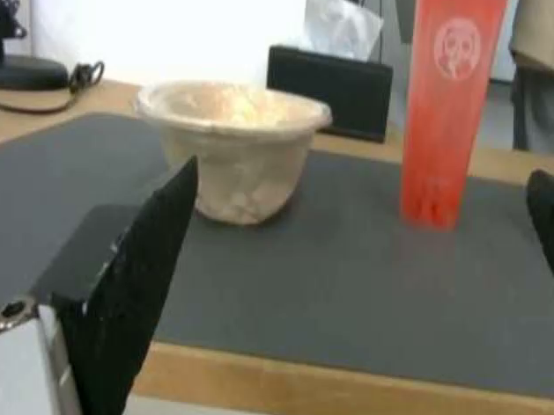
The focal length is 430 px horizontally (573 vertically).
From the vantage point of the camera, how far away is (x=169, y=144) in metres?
0.299

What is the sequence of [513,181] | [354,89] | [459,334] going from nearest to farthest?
1. [459,334]
2. [513,181]
3. [354,89]

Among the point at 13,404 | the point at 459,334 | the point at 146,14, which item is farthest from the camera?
the point at 146,14

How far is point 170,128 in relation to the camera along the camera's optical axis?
28.4 cm

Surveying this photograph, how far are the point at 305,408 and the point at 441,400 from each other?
0.070 metres

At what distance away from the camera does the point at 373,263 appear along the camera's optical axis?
31.5 centimetres

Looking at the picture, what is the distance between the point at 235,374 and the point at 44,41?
0.860m

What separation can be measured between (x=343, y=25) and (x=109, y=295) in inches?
25.91

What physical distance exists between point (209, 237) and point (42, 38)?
0.752 m

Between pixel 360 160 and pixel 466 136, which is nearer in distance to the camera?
pixel 466 136

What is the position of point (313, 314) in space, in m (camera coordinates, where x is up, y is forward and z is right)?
(-0.048, 0.256, 0.023)

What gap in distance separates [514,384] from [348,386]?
89 millimetres

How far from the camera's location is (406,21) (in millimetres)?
1906

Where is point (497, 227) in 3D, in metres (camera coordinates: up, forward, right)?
(-0.015, 0.404, 0.221)

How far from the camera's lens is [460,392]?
209 mm

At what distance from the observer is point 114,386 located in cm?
9.3

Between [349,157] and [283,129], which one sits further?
[349,157]

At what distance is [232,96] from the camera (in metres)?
0.447

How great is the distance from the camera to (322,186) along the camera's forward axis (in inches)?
17.90

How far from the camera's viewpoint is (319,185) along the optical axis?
454mm

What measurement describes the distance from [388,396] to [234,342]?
0.082 m

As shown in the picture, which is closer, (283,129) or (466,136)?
(283,129)

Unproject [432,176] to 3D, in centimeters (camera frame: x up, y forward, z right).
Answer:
(2.1, 36.4, 13.7)
